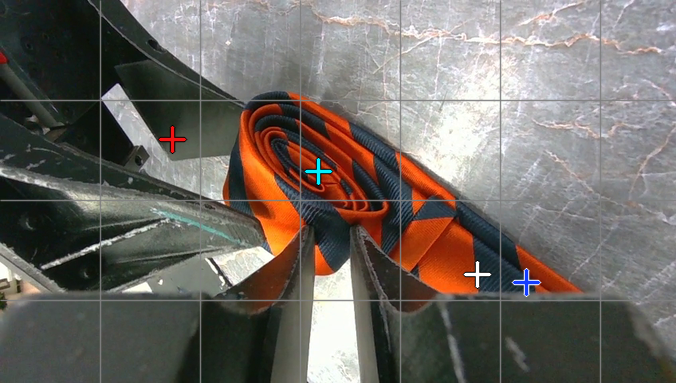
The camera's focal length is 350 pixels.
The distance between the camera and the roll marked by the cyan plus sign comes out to 5.8 in.
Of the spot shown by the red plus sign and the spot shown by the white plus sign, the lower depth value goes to the spot shown by the white plus sign.
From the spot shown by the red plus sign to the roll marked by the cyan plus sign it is 3.9 in.
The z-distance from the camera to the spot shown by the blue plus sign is 4.7 in.
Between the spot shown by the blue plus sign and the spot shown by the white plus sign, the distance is 0.6 in.
